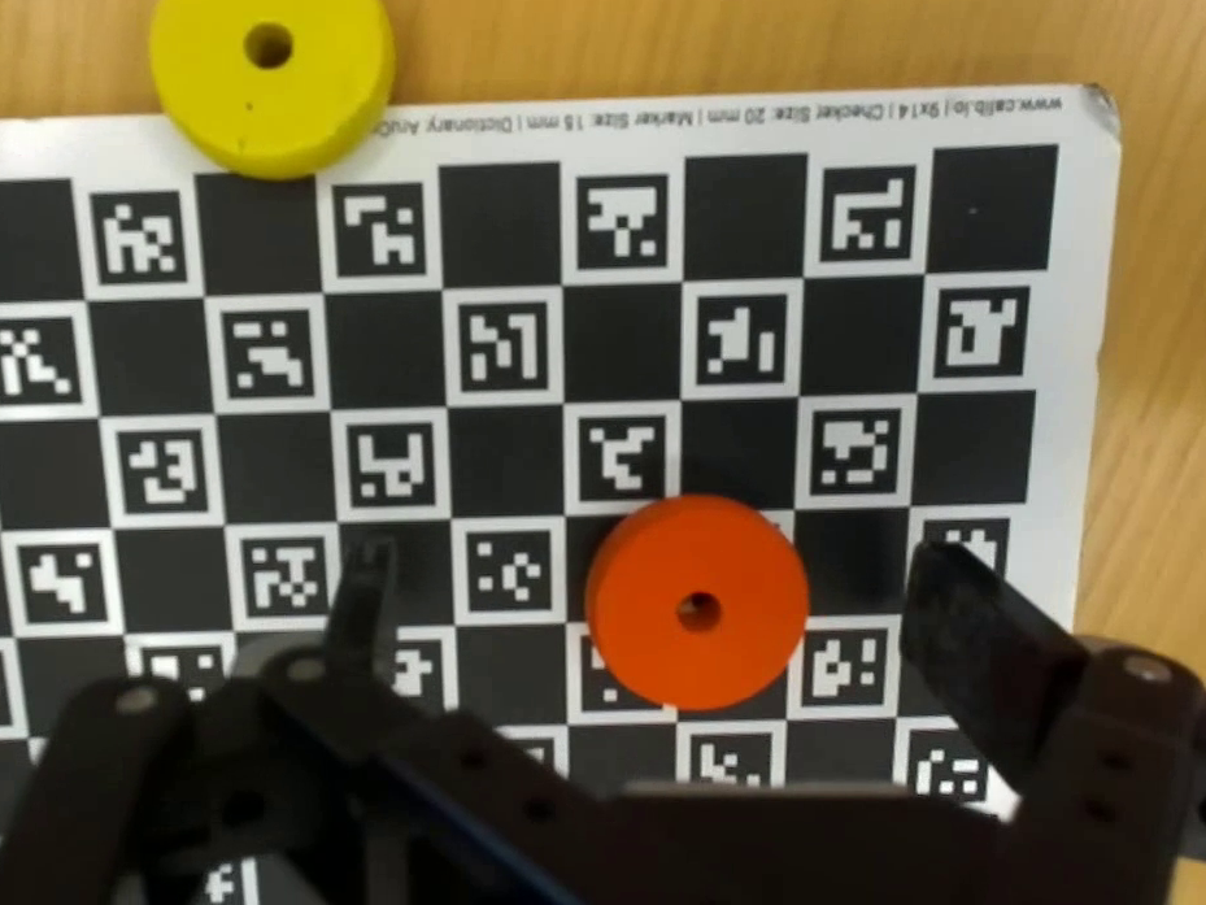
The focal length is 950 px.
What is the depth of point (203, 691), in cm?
17.4
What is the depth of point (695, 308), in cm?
15.9
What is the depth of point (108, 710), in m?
0.104
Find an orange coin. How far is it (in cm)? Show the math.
Location: (665, 597)
Endpoints: (586, 603), (809, 603)
Span in pixels = 809 - 586 = 223 px
True span: about 3.7 cm
Distance from the camera = focal length * true span / span in pixels = 950 * 3.7 / 223 = 15.8 cm
